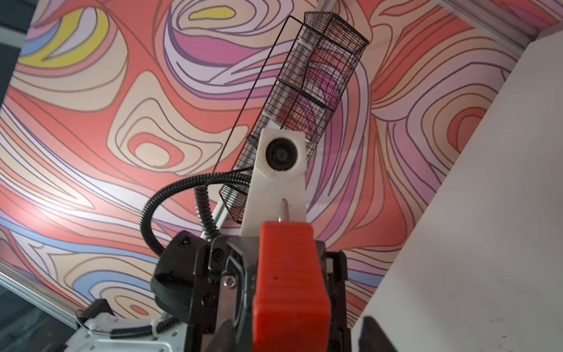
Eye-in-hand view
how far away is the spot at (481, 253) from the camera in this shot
37.5 centimetres

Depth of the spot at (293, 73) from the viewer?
58.8 centimetres

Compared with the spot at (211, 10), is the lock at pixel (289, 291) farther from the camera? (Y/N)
N

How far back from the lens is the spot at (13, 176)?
72.6 centimetres

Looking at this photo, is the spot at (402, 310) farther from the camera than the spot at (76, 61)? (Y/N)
N

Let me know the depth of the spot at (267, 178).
19.3 centimetres

